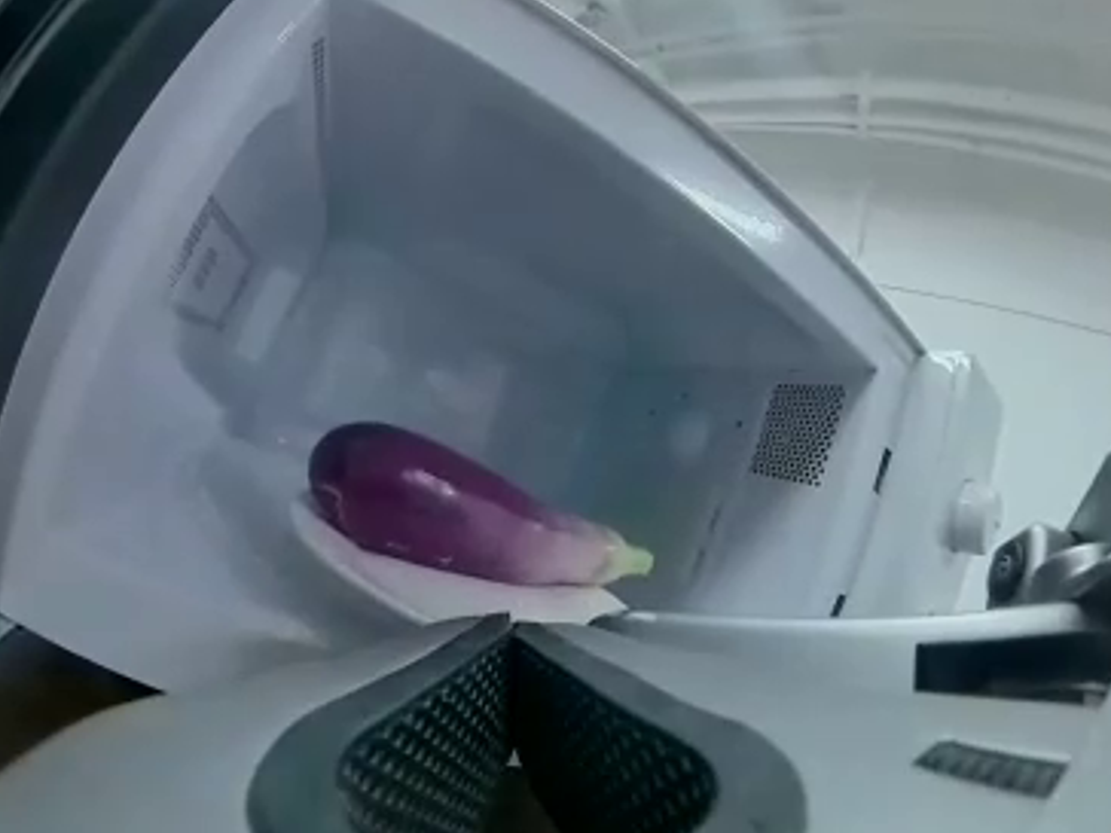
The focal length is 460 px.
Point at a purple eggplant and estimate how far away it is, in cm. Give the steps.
Position in the image: (453, 501)
Edges: (456, 573), (494, 473)
Span in the image = sqrt((494 - 456)^2 + (573 - 473)^2) = 107 px
Real span ≈ 3.8 cm
Depth = focal length * real span / span in the image = 460 * 3.8 / 107 = 16.3 cm
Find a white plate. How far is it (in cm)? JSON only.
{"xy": [465, 590], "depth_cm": 15.1}
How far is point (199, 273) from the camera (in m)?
0.196
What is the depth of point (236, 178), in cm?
16.8
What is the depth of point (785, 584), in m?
0.200
